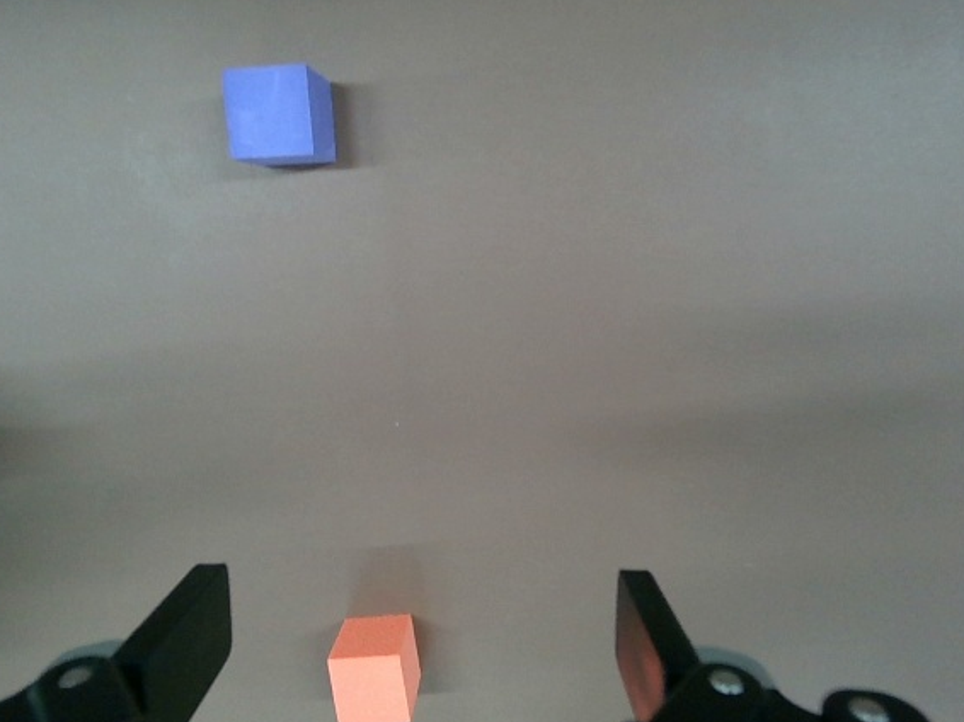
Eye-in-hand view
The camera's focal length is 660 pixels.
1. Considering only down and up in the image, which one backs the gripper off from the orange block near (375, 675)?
up
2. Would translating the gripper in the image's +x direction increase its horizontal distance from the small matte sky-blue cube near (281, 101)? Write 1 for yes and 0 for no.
1
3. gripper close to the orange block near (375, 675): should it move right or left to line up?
left
